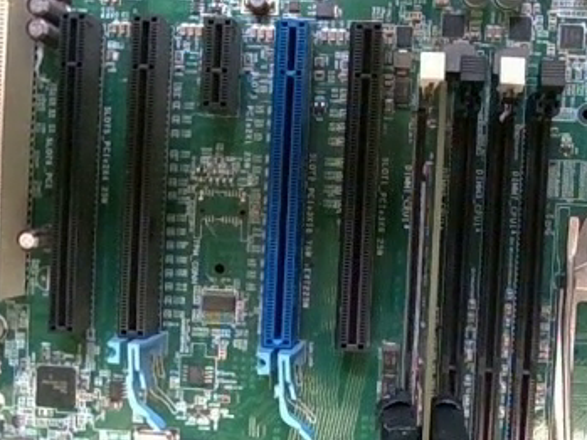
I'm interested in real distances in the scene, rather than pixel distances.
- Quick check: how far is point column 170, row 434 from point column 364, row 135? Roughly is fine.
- About 104mm.
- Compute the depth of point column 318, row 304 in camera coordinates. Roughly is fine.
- About 191mm.
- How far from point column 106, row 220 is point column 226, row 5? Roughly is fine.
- About 72mm.
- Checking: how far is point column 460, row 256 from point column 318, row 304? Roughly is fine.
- About 43mm.
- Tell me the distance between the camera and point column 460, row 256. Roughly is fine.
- About 182mm.
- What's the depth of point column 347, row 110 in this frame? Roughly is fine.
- About 185mm.
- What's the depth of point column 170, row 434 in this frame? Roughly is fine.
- About 198mm.
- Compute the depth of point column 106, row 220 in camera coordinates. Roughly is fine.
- About 201mm.
